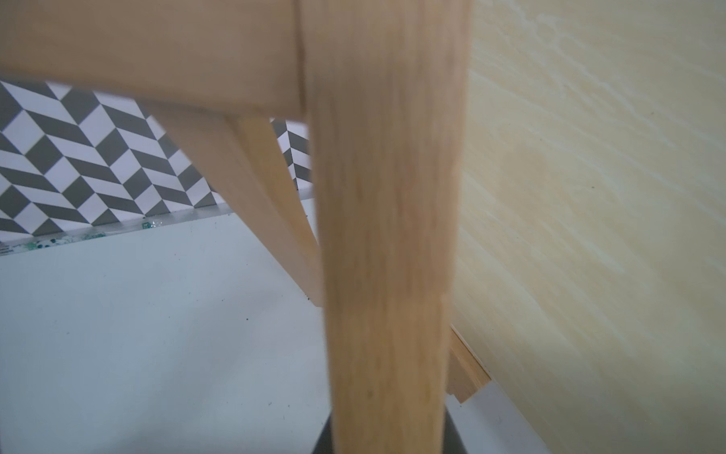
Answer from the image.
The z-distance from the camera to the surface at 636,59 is 105 mm.
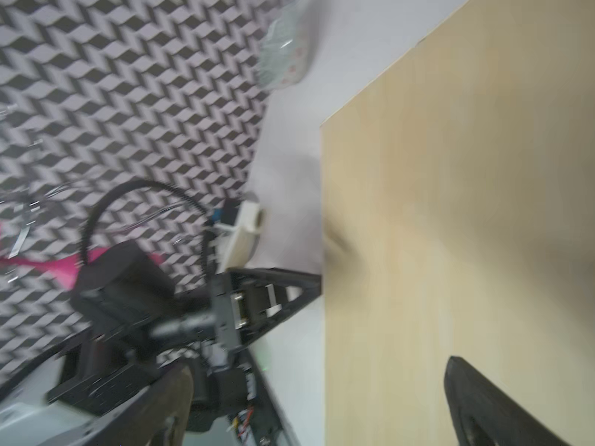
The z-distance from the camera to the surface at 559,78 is 172 mm.
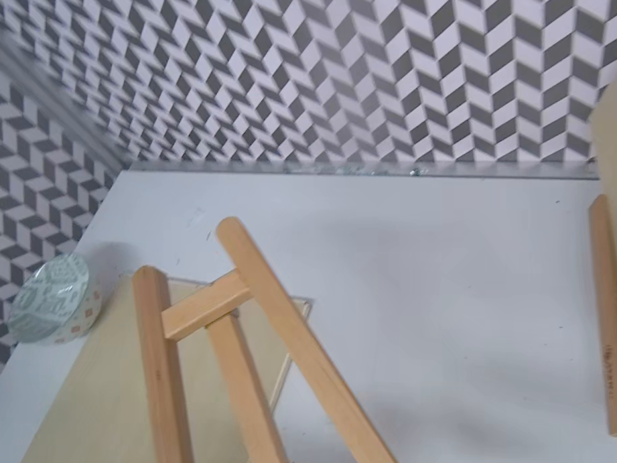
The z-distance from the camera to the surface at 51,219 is 748 mm.
